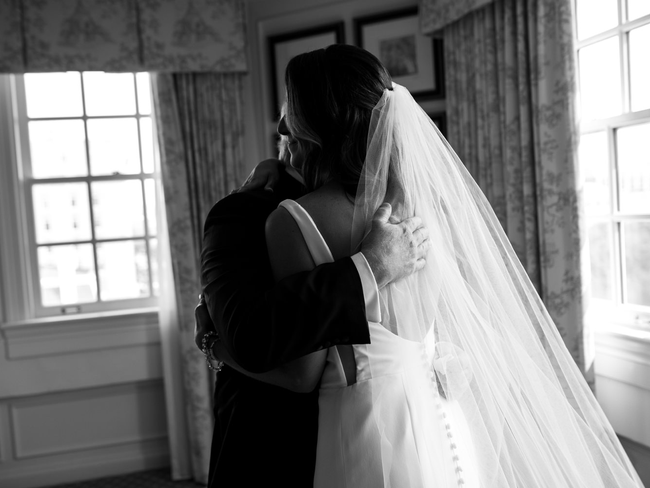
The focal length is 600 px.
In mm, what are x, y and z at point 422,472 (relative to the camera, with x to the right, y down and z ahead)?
(185, 435, 1136)

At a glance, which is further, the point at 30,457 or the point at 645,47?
the point at 30,457

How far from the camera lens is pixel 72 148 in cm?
373

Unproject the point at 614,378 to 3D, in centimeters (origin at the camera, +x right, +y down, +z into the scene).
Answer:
(120, 56, 248)

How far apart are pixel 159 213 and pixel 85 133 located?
2.39 ft

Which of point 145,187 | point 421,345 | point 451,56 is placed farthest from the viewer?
point 145,187

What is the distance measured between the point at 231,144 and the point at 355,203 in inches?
104

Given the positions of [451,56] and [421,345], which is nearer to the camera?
[421,345]

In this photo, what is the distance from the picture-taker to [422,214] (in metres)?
1.24

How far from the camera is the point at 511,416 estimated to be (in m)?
1.24

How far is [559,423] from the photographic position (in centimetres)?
129

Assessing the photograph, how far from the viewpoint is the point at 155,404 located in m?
3.79

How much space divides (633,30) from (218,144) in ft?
7.42

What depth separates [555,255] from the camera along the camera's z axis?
255 centimetres

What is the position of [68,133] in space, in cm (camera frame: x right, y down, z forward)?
(-161, -69, 372)

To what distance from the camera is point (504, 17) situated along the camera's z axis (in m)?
2.76

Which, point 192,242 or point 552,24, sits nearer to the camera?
point 552,24

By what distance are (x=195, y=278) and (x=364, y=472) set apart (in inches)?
103

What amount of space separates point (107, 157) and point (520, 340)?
10.4 ft

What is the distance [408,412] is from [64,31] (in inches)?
124

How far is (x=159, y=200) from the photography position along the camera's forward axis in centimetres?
362

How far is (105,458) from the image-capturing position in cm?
370

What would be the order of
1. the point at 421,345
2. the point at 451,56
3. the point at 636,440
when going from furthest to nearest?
the point at 451,56
the point at 636,440
the point at 421,345
